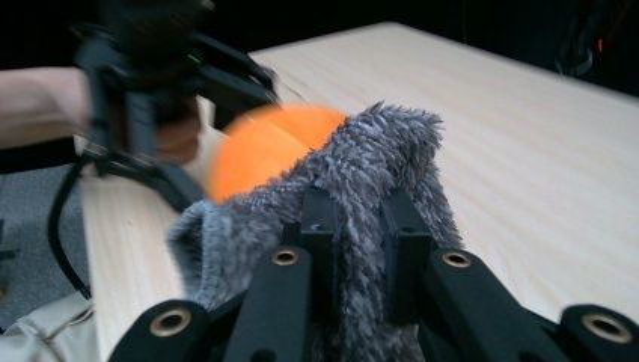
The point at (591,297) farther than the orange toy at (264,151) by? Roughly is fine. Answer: 78 mm
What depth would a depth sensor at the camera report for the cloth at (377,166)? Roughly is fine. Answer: 92 mm
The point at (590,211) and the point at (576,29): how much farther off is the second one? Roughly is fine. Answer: 1114 mm
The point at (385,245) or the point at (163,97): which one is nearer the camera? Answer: The point at (385,245)
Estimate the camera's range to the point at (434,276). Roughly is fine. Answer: 65 mm
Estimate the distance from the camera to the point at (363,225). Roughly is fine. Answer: 84 mm
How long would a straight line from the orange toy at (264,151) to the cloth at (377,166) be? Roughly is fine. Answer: 56 mm
